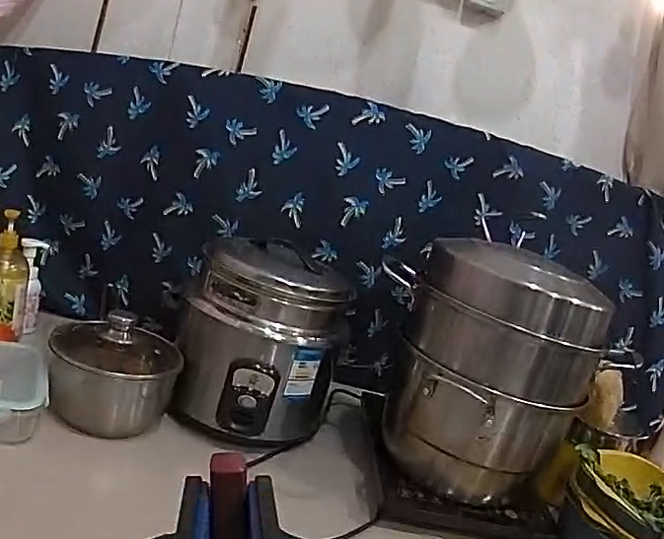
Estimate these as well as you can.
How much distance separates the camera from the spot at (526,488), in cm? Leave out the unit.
80.8
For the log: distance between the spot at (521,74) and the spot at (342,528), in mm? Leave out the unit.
908
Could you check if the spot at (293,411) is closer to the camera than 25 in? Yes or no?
no
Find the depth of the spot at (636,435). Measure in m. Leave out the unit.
0.957
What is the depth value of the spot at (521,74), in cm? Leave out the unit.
113.7
